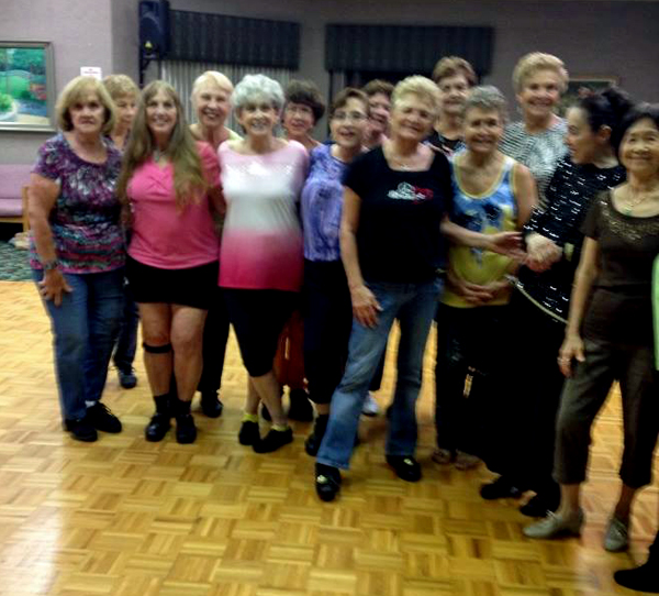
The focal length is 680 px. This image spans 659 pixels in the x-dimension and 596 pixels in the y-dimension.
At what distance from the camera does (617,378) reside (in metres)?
2.01

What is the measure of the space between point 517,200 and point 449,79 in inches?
35.0

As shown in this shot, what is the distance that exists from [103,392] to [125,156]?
4.19ft

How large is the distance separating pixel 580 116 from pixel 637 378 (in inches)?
30.8

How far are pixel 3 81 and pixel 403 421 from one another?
21.3 ft

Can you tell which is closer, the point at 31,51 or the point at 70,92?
the point at 70,92

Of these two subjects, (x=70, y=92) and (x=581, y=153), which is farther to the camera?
(x=70, y=92)

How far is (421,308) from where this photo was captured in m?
2.39

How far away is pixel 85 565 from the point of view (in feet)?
6.51

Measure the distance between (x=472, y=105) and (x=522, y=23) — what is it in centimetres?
624

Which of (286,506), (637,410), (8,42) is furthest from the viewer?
(8,42)

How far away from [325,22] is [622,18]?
3324mm

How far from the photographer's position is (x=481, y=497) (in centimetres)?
248

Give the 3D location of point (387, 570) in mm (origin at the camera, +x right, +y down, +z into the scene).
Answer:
(171, 806, 2027)

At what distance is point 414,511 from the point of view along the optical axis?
93.1 inches

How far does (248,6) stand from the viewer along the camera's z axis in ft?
25.2

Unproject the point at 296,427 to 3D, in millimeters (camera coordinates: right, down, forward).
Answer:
(-148, 569, 3014)

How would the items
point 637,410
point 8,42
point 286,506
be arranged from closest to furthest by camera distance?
1. point 637,410
2. point 286,506
3. point 8,42

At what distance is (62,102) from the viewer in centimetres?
255

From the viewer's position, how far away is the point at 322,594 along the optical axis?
1.90 m

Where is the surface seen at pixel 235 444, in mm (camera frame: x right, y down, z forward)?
(-388, 606, 2828)

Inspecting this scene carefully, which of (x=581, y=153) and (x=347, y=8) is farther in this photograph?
(x=347, y=8)

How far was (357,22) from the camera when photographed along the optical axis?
308 inches
